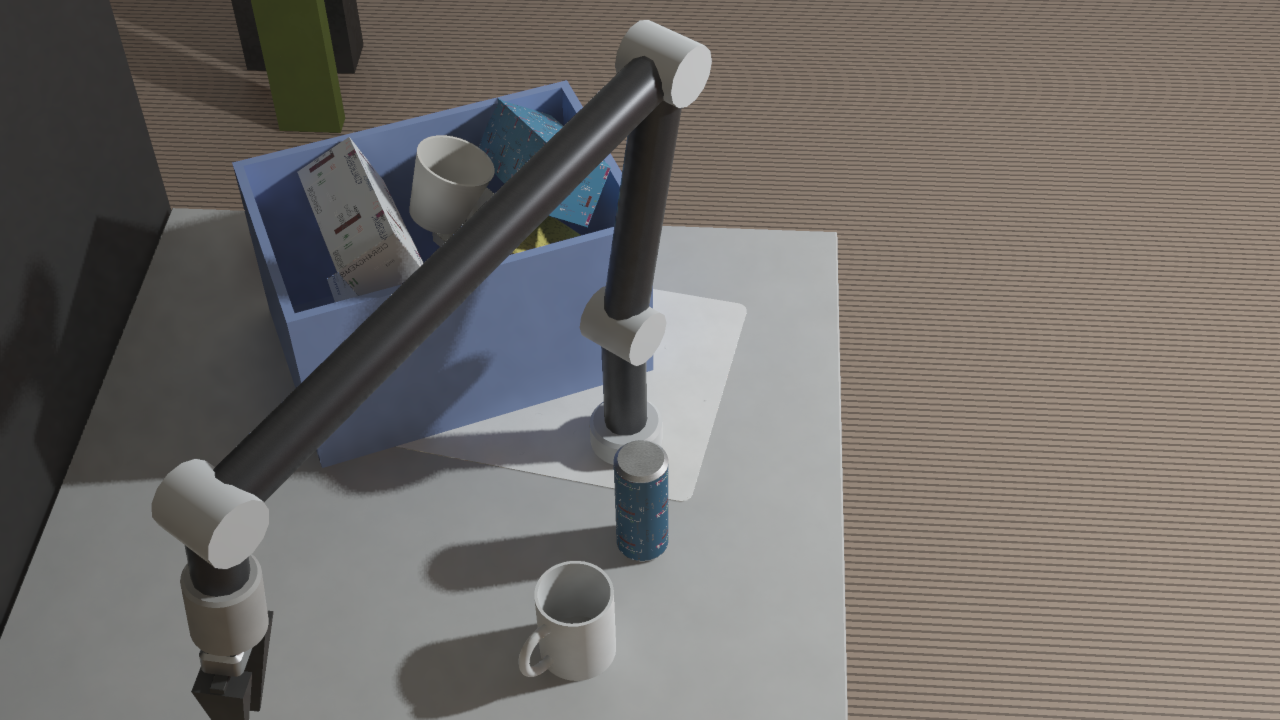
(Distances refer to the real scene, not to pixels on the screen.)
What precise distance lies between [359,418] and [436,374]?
0.093m

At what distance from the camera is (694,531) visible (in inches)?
65.69

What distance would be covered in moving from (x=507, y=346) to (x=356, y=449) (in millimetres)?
197

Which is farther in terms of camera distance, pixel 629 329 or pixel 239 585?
pixel 629 329

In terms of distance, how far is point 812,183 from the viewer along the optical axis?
9.972 feet

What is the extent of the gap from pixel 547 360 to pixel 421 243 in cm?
26.0

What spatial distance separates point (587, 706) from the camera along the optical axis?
60.19 inches

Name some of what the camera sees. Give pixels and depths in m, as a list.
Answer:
- can (641, 500): 1.567 m
- cup (441, 195): 1.706 m

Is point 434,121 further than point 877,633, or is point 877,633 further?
point 877,633

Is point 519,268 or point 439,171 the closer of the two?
point 519,268

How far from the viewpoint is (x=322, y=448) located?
5.612 ft

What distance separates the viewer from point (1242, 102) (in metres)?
3.189

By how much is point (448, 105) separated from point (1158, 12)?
1.492 m

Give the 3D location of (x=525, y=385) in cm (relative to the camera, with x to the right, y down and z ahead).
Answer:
(-12.4, 2.8, 176.1)

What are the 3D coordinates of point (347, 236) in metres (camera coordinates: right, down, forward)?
(-0.294, -0.124, 1.632)

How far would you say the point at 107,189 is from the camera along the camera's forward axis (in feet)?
6.017

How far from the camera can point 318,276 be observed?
6.166 feet

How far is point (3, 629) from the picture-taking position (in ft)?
5.246
